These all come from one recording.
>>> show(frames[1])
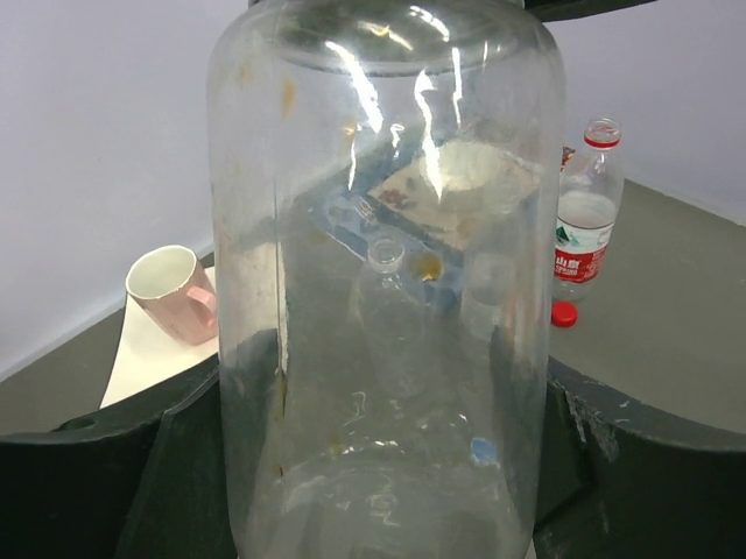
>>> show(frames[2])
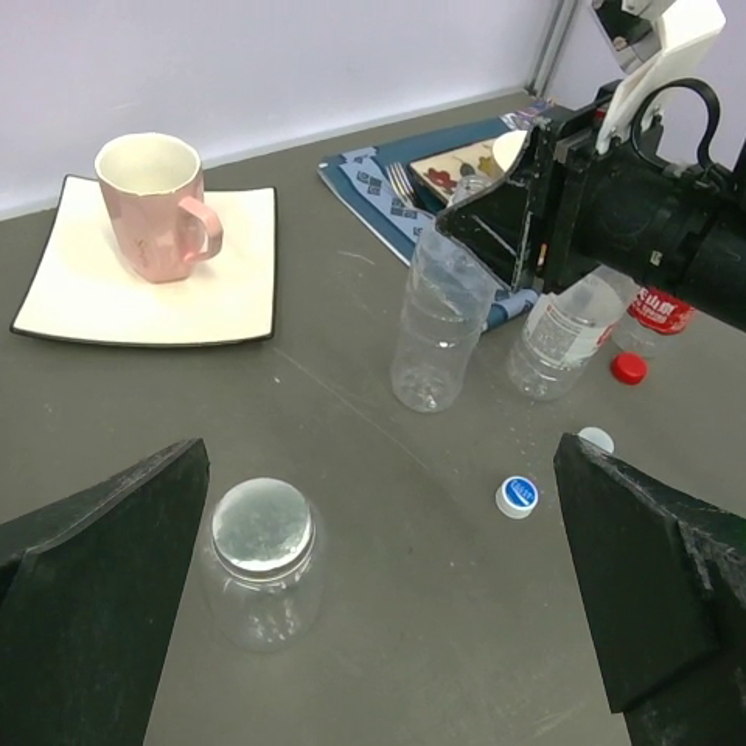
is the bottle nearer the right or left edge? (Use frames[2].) right
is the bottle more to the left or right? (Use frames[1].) right
